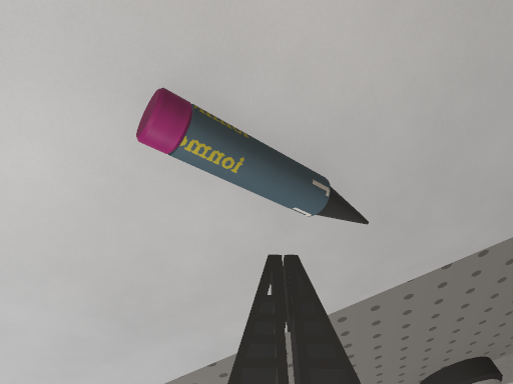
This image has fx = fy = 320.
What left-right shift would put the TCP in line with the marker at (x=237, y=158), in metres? Maybe 0.014m left.
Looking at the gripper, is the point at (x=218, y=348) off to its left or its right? Left, that's it.
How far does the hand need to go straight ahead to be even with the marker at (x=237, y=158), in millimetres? Looks like 21mm.
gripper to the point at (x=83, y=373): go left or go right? Pretty sure it's left.
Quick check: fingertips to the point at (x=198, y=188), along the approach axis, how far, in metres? Approx. 0.034m.
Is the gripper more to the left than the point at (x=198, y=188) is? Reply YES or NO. NO
